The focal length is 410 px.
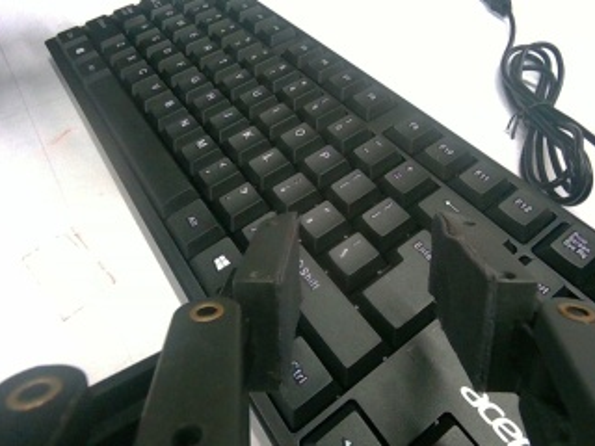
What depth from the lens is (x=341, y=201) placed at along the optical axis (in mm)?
154

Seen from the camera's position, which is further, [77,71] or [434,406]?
[77,71]

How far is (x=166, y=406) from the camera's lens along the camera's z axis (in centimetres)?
5.4

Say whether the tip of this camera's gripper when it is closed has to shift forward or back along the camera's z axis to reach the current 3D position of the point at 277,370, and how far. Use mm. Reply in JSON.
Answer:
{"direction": "back", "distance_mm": 34}

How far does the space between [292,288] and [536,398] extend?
0.050 meters

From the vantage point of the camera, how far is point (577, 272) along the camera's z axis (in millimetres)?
123

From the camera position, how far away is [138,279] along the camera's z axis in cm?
17.0

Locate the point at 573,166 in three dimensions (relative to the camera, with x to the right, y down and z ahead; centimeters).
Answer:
(10.9, -2.3, 15.1)

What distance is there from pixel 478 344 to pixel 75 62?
10.37 inches

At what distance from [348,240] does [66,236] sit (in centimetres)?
12.9

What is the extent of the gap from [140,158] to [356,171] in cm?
9.8

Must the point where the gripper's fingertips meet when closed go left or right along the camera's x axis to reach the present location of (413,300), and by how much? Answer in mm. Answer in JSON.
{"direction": "right", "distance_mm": 19}

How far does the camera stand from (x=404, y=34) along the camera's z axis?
25.9 centimetres

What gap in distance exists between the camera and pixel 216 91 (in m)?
0.206

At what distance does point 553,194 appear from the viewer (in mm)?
159

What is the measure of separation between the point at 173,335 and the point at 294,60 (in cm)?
18.5

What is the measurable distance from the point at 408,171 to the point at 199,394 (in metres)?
0.123

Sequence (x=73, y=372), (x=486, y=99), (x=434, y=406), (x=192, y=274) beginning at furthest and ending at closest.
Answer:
(x=486, y=99)
(x=192, y=274)
(x=434, y=406)
(x=73, y=372)

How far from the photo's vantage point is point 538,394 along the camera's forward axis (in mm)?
64

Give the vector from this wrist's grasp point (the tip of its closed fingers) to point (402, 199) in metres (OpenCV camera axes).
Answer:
(0.022, -0.015, 0.040)

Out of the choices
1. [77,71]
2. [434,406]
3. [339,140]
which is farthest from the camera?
[77,71]

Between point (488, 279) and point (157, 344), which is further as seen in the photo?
point (157, 344)

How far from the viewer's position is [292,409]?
4.45 inches

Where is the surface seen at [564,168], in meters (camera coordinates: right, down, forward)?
(0.119, -0.024, 0.170)

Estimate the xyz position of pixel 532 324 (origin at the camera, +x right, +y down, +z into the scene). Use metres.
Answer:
(0.040, 0.017, 0.066)

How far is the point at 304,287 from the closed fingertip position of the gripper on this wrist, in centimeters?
3.2

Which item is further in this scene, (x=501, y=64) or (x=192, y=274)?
(x=501, y=64)
